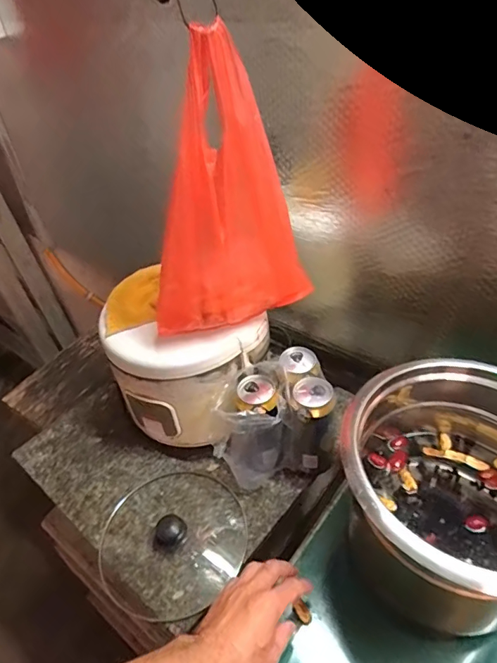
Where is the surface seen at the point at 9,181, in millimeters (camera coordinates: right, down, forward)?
(-733, -461, 1414)

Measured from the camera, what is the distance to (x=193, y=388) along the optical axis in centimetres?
67.7

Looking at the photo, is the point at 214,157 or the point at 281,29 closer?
the point at 214,157

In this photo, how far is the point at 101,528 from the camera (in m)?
0.712

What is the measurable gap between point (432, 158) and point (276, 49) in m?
0.255

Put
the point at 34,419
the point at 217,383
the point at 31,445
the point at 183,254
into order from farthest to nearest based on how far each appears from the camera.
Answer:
the point at 34,419 > the point at 31,445 > the point at 217,383 > the point at 183,254

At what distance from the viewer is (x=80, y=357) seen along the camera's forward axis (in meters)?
1.176

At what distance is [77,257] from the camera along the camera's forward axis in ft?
5.302

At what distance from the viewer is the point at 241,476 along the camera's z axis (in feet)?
2.408

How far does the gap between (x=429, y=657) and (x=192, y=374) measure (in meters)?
0.447

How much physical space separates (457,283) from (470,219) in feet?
0.317

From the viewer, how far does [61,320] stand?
1.741m

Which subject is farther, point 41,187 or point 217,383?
point 41,187

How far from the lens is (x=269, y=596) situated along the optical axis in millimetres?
491

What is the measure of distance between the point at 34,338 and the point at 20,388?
66.4 centimetres

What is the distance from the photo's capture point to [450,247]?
62.8 cm

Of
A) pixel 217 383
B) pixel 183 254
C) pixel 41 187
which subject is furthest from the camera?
pixel 41 187

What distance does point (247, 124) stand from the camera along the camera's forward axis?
489 mm

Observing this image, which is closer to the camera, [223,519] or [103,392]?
[223,519]

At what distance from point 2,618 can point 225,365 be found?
1.339 m

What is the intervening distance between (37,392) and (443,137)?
994 mm

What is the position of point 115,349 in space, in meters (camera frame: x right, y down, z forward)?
(-0.192, 0.026, 0.667)

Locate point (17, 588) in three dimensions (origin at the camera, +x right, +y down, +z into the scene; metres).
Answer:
(-0.732, 0.817, 1.464)
